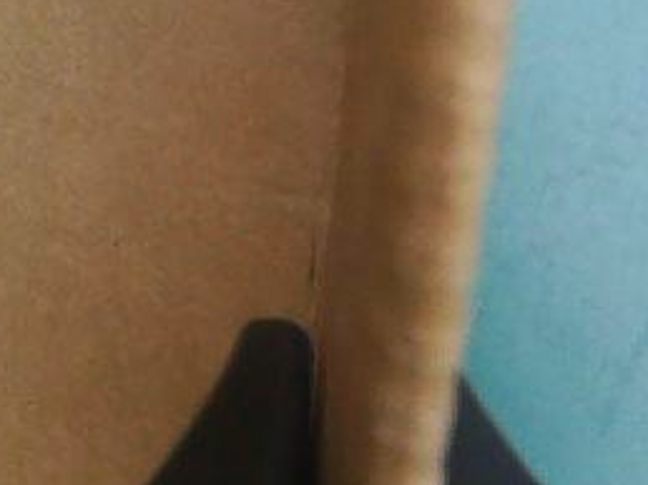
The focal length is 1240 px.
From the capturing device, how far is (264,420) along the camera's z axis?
0.326 feet

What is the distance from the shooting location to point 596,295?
0.334 metres

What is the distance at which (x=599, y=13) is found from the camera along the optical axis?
34.2 centimetres

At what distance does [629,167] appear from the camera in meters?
0.336

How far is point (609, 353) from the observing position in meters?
0.332

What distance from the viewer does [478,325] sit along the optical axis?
0.336 m

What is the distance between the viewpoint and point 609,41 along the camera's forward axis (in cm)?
34.1

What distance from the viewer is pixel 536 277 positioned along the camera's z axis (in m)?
0.336
